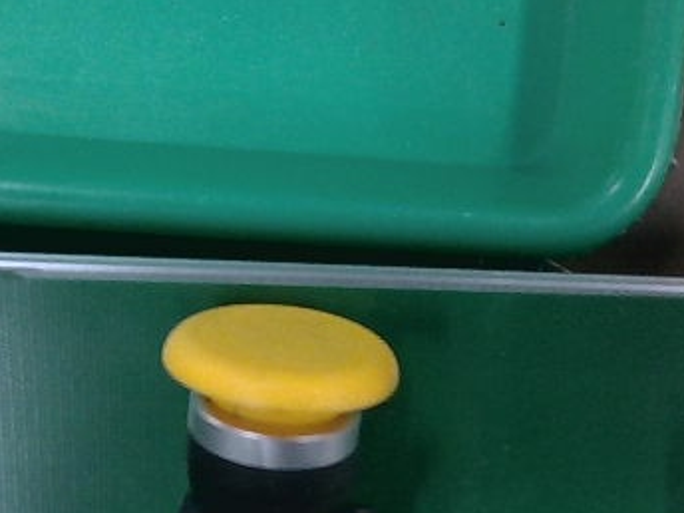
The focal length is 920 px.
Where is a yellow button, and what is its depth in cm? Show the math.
Location: (279, 368)
Edge pixels: (168, 369), (396, 369)
Apparent size = 396 - 168 = 228 px
Actual size ~ 3.9 cm
Depth = focal length * actual size / apparent size = 920 * 3.9 / 228 = 15.7 cm
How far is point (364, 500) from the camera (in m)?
0.181
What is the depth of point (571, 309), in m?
0.174
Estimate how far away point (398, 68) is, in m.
0.231
